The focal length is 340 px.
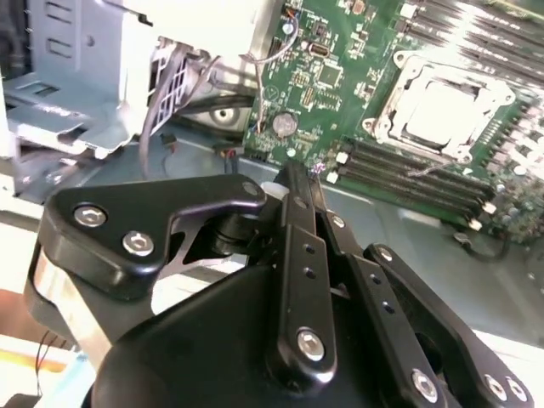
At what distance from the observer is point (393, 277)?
0.349 ft

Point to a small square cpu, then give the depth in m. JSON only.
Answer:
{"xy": [442, 115], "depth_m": 0.267}

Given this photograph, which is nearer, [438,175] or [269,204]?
[269,204]

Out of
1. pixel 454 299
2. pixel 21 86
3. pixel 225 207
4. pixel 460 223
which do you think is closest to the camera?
pixel 225 207

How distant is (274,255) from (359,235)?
0.183 meters

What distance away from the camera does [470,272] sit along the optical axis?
10.99 inches

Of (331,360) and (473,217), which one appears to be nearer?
(331,360)

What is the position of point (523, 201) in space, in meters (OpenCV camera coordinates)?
(0.235, -0.001, 0.310)

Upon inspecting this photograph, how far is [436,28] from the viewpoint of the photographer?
24.0 cm

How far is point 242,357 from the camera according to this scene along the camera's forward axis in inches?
2.49

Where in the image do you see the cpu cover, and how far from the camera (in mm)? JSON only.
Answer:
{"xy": [399, 71], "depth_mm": 260}

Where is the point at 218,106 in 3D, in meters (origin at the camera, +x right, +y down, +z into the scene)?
(-0.047, -0.084, 0.297)

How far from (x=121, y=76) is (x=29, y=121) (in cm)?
6.0

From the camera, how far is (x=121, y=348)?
56 millimetres

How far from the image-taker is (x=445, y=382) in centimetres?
8.5

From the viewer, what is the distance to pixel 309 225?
0.111 m

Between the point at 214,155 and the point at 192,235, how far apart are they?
0.667 feet

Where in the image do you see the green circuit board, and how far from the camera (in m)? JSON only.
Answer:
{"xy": [340, 76], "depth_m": 0.266}

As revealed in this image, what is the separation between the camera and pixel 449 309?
0.101 metres

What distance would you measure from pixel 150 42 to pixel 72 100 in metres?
0.055
